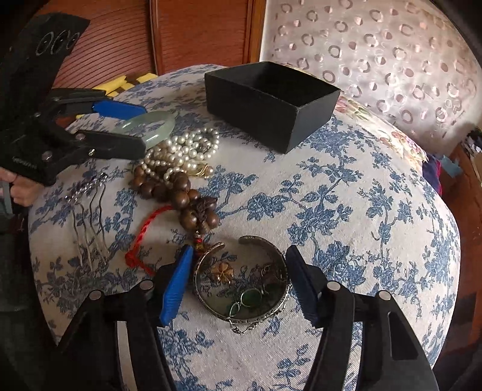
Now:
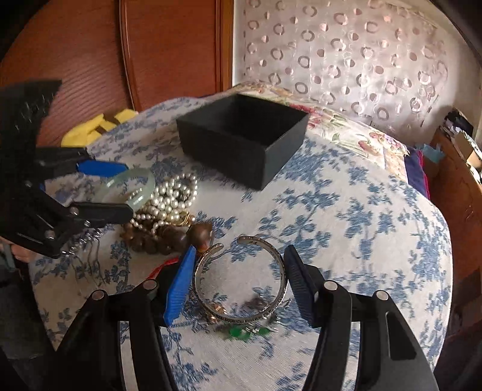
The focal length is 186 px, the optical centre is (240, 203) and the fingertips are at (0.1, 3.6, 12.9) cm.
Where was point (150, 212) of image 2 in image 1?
[166, 158]
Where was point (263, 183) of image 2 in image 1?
[288, 147]
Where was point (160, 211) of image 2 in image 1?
[177, 158]
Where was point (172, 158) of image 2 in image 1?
[195, 114]
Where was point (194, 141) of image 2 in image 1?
[221, 97]
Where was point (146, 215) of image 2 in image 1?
[160, 162]
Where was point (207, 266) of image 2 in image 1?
[220, 220]
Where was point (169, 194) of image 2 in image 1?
[188, 143]
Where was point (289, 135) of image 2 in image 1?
[319, 104]
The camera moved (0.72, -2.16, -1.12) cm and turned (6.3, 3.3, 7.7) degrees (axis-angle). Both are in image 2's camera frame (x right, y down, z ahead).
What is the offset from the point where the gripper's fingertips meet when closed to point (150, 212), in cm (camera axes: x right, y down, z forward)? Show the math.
Match in image 1: (166, 158)
Lens distortion: too large to triangulate
Depth by eye ≈ 16.1 cm
Right of the camera ≈ -8.4 cm
Down from the camera ≈ 0.9 cm
Offset = (right, down, depth) - fingertips = (-8.4, 0.9, 16.1) - (0.1, 3.6, 12.9) = (-8.5, -2.7, 3.2) cm
Would the fingertips close on that exact spot? no
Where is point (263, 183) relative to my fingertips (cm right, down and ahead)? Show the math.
Match in image 1: (288, 147)
Lens distortion: too large to triangulate
Depth by eye ≈ 19.2 cm
Right of the camera = (x - centre x) × depth / focal length = (263 - 240) × 19.2 / 186 = 2.4 cm
Down from the camera = (y - centre y) × depth / focal length = (183 - 203) × 19.2 / 186 = -2.1 cm
Offset = (right, down, depth) - fingertips = (2.4, -2.1, 19.2) - (0.1, 3.6, 12.9) = (2.3, -5.7, 6.3) cm
Would the fingertips close on that exact spot? no
